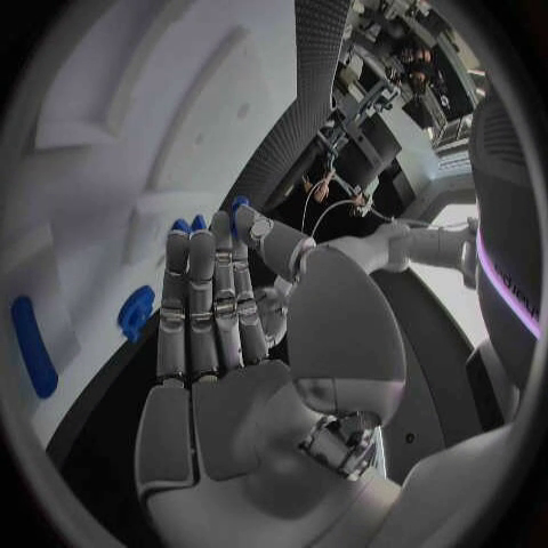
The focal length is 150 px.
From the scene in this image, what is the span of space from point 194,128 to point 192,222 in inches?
4.23

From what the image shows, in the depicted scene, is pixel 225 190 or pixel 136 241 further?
pixel 225 190

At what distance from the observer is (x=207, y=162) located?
130 millimetres

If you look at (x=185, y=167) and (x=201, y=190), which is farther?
(x=201, y=190)

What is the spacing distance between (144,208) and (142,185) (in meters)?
0.019

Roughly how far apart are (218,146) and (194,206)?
0.211 ft

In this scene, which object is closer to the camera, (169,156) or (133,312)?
(169,156)

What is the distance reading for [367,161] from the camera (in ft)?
3.288

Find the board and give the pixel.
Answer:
(103, 103)

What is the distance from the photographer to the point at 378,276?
2.155 metres

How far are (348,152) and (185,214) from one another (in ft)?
4.597

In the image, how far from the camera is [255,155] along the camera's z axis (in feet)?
0.769

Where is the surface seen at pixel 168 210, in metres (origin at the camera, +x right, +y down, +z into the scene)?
(-0.097, -0.047, 0.123)

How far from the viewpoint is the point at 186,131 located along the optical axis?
81 millimetres

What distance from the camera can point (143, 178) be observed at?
76 millimetres

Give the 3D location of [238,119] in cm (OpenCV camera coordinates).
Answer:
(-3.0, -11.5, 11.6)

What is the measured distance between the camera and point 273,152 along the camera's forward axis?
0.296 metres

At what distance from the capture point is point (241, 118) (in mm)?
118
